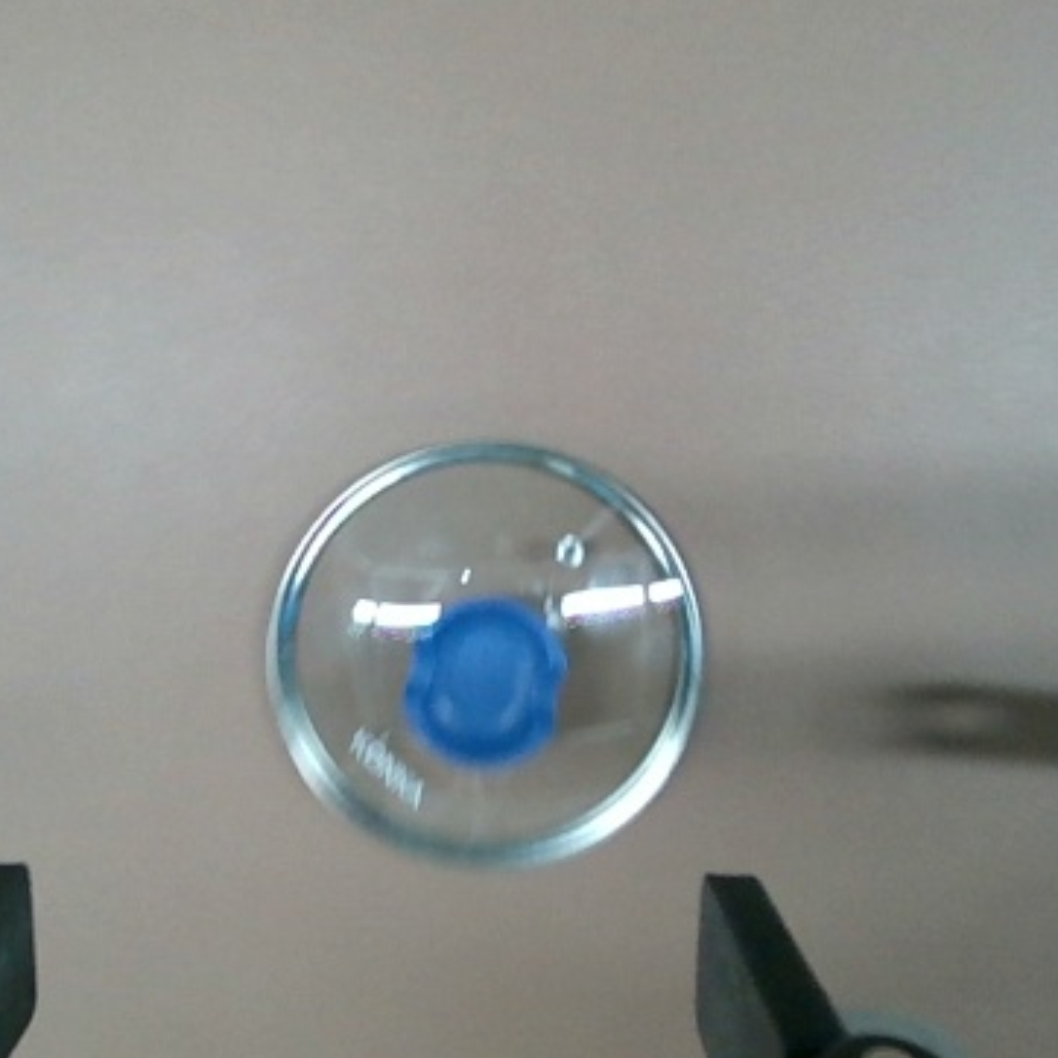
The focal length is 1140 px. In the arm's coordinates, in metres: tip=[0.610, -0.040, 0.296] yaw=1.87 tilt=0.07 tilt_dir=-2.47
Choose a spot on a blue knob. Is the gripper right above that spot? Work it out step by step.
Blue knob: at (492, 659)
Going straight down, the gripper lands at: (429, 671)
Gap right in the picture: about 0.022 m
Gap up in the picture: about 0.005 m
Picture right, in the arm's axes = (cos(yaw), sin(yaw)) = (cos(1.87), sin(1.87)) = (-0.295, 0.956)
Picture up, in the arm's axes = (-sin(yaw), cos(yaw)) = (-0.956, -0.295)
Move = gap right * picture right + gap up * picture up = 0.022 * (-0.295, 0.956) + 0.005 * (-0.956, -0.295) = (-0.011, 0.020) m
Goal = tip + move = (0.610, -0.040) + (-0.011, 0.020) = (0.599, -0.020) m
Length of the move = sqrt((-0.011)^2 + 0.020^2) = 0.023 m
Lined up (within 0.02 m)? 0.023 >= 0.02, so no
